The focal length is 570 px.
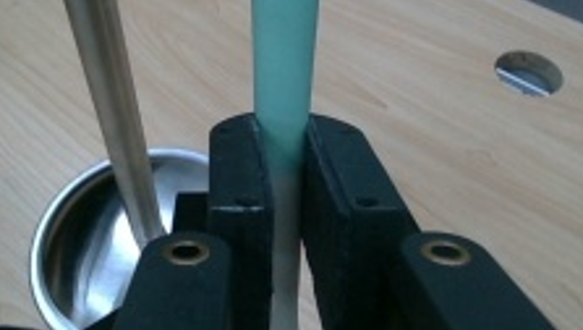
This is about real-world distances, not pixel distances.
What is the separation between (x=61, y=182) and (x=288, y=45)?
0.32m

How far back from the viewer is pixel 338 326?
83mm

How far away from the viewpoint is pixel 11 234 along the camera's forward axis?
342mm

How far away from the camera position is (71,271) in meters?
0.33

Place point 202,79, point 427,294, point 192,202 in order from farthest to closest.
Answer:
point 202,79, point 192,202, point 427,294

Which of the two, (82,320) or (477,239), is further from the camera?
(477,239)

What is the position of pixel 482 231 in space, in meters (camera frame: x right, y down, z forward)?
(0.117, 0.041, 0.369)

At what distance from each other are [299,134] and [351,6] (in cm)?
42.6

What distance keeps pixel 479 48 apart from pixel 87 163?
0.32m

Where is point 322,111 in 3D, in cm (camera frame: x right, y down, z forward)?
(2.2, -4.0, 42.2)

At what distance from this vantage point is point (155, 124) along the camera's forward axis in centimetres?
40.6

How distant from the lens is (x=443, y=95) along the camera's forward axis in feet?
1.44

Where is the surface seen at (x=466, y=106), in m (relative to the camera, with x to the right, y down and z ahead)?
(0.128, -0.044, 0.434)

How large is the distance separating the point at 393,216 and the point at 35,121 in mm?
380

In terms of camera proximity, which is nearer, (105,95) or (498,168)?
(105,95)

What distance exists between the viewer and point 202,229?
87 millimetres

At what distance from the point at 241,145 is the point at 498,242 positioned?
1.008 ft

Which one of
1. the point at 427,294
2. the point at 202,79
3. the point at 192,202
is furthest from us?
the point at 202,79

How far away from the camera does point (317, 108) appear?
42.5 cm

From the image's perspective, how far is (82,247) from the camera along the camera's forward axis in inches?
13.35

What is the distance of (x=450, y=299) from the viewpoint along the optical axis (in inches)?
2.52

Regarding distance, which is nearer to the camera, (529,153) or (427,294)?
(427,294)

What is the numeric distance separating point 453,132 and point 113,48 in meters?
0.28
